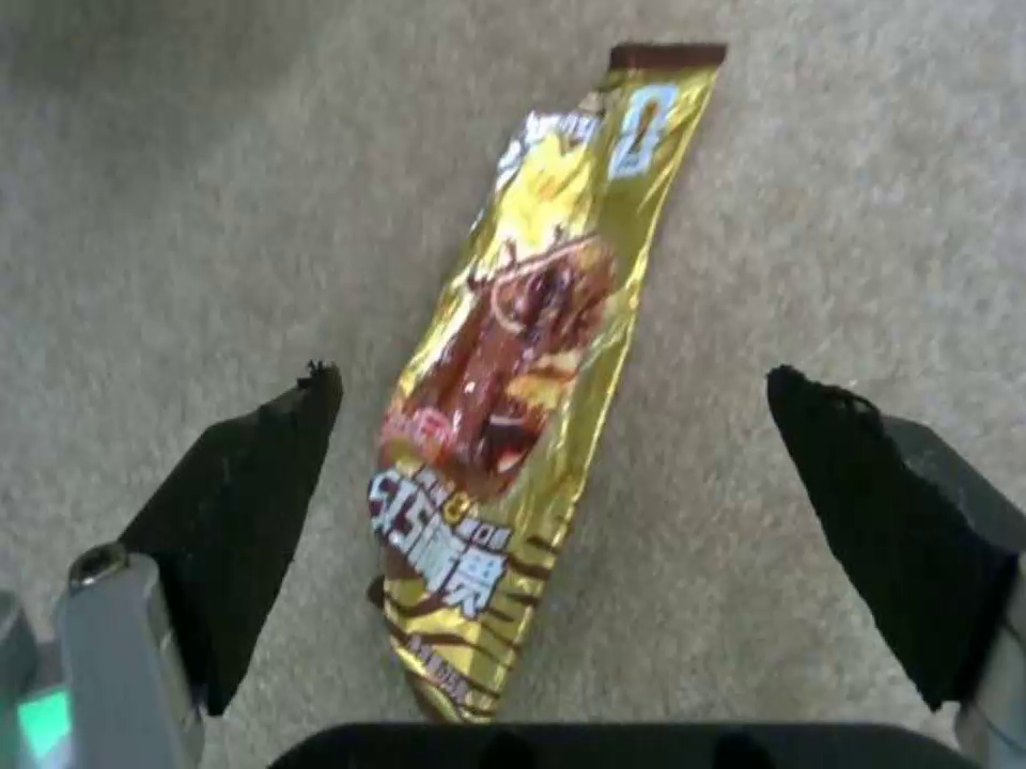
the gold-brown wrapper est. width: 0.069 metres.
